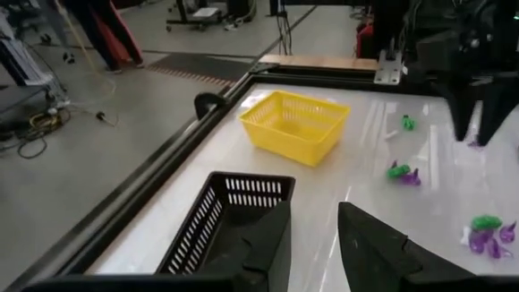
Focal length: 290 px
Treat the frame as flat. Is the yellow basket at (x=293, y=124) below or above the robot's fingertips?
above
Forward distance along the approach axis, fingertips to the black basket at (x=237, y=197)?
~24.9 centimetres
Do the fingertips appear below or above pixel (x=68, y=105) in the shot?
below
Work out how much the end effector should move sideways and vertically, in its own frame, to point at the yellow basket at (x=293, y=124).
left 0.4 centimetres and down 5.8 centimetres
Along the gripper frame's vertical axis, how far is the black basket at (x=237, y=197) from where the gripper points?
down 11.7 centimetres
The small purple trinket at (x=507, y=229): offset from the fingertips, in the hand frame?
right 24.2 centimetres, down 12.9 centimetres and forward 19.0 centimetres
